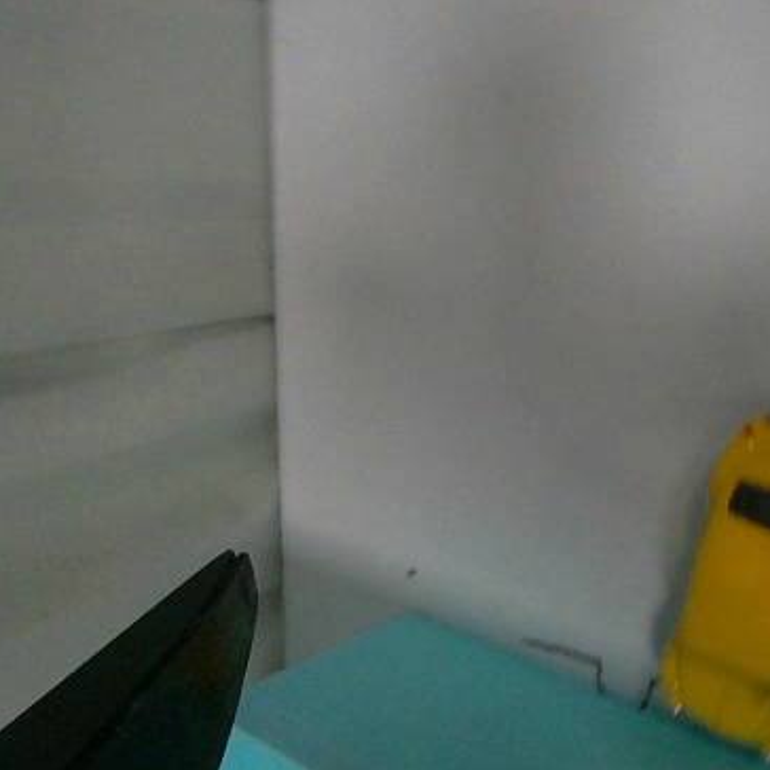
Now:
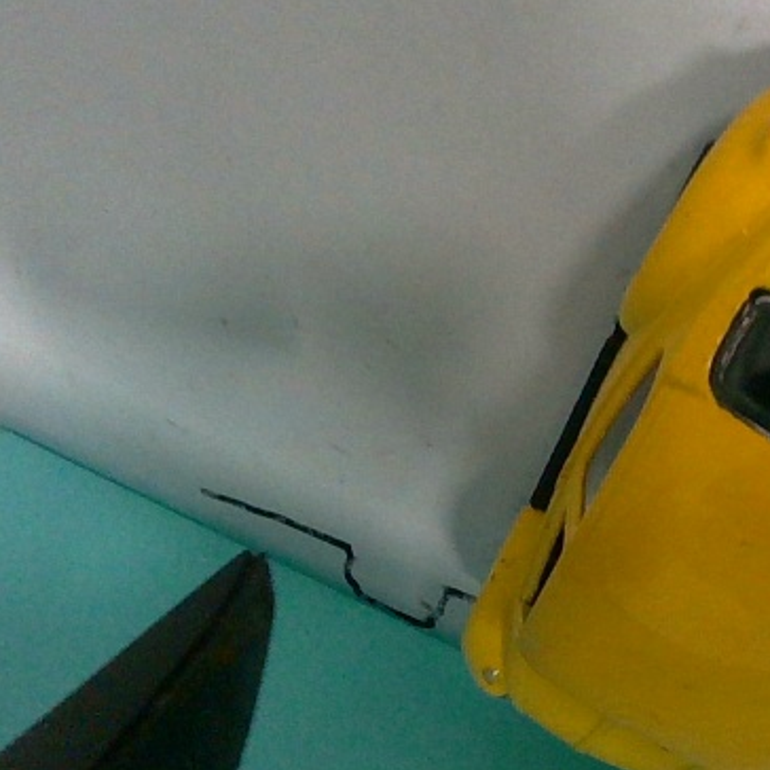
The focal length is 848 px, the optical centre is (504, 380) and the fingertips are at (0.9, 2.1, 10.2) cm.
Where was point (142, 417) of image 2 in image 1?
[494, 599]
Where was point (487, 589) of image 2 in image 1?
[668, 649]
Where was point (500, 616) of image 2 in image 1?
[673, 657]
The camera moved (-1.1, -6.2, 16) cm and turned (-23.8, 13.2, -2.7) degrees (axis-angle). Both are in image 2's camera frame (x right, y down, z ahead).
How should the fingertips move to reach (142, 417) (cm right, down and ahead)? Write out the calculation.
Match in image 1: (494, 599)
Lens distortion: small
Without the rotation = (494, 599) rotated by (23.8, -13.2, 2.7) degrees = (292, 235)
Shift in y = 235 − 417 = -182 px
Pixels from centre = 235 − 380 = -145 px
Depth = (focal length × move down − pixels from centre × move ahead) / shift = (848 × (-6.2) − (-145) × 16) / (-182) = (-5257.6 − (-2320)) / (-182) = -2937.6 / (-182) = 16.1 cm
Right of the camera = (x − centre x) × depth / focal length = (142 − 504) × 16.1 / 848 = -6.9 cm
Down from the camera = (y − centre y) × depth / focal length = (417 − 380) × 16.1 / 848 = 0.7 cm
From the fingertips = (right, down, depth) − fingertips = (-6.9, 0.7, 16.1) − (0.9, 2.1, 10.2) = (-7.8, -1.4, 5.9) cm
Between the fingers? no
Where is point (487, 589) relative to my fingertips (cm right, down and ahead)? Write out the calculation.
Match in image 1: (668, 649)
Lens distortion: small
Without the rotation = (668, 649) rotated by (23.8, -13.2, 2.7) degrees = (461, 288)
Shift in y = 288 − 589 = -301 px
Pixels from centre = 288 − 380 = -92 px
Depth = (focal length × move down − pixels from centre × move ahead) / shift = (848 × (-6.2) − (-92) × 16) / (-301) = (-5257.6 − (-1472)) / (-301) = -3785.6 / (-301) = 12.6 cm
Right of the camera = (x − centre x) × depth / focal length = (487 − 504) × 12.6 / 848 = -0.3 cm
Down from the camera = (y − centre y) × depth / focal length = (589 − 380) × 12.6 / 848 = 3.1 cm
From the fingertips = (right, down, depth) − fingertips = (-0.3, 3.1, 12.6) − (0.9, 2.1, 10.2) = (-1.2, 1.0, 2.4) cm
Between the fingers? no
